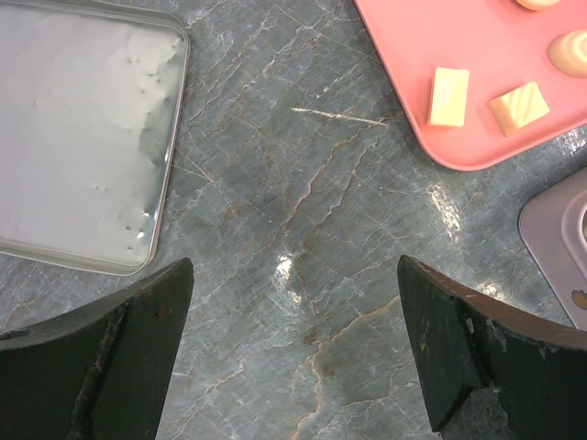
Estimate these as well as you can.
By how much, and which way, is the steel tray @ (73, 137) off to the side of the gripper? Answer: My estimate is 16.2 centimeters left.
